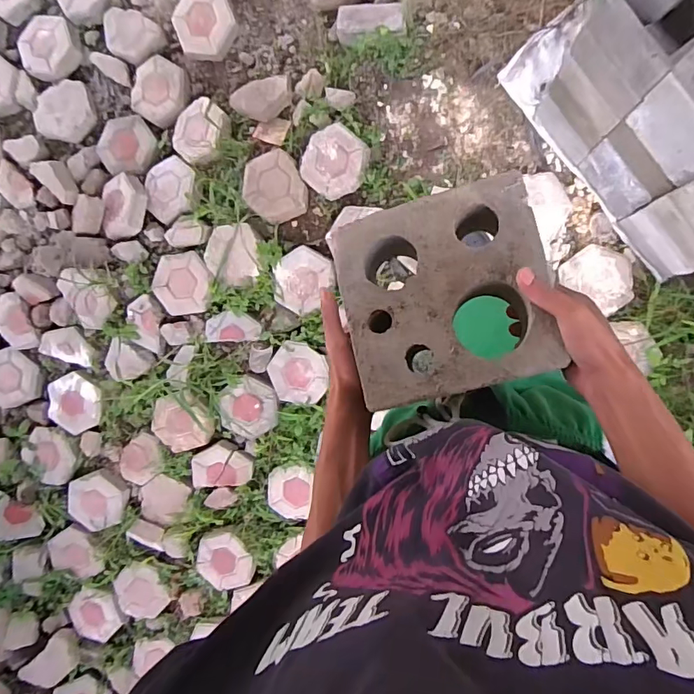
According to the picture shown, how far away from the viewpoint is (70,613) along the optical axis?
160.8cm

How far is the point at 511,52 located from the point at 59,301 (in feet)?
5.22

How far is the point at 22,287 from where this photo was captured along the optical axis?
1.60 metres

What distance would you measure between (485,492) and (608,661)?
15.2 cm

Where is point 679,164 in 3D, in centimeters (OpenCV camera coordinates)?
(71.1, -38.9, 98.0)

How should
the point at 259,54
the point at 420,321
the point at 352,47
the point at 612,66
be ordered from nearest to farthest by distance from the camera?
the point at 420,321
the point at 612,66
the point at 352,47
the point at 259,54

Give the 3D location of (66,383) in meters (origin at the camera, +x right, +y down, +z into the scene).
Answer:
(-0.925, 0.124, 1.588)

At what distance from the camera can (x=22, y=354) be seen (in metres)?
1.60

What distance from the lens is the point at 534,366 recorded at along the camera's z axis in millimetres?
432

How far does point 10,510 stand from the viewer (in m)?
1.58

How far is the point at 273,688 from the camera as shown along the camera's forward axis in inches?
8.50

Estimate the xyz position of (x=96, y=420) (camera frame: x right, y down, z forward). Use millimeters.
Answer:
(-821, 243, 1573)

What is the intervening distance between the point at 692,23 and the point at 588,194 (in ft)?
1.53

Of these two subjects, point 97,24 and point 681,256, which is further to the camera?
point 97,24

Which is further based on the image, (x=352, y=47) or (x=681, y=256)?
(x=352, y=47)

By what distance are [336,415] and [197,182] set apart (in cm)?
125.4

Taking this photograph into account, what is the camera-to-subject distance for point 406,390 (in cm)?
45.9

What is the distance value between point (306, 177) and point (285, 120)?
20.1 cm

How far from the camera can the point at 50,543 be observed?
1.60 m

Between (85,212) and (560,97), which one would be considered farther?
(85,212)

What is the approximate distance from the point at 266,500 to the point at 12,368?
95.4cm

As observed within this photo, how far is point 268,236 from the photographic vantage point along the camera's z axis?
4.824 ft

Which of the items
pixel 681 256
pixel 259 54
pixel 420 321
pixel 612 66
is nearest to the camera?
pixel 420 321
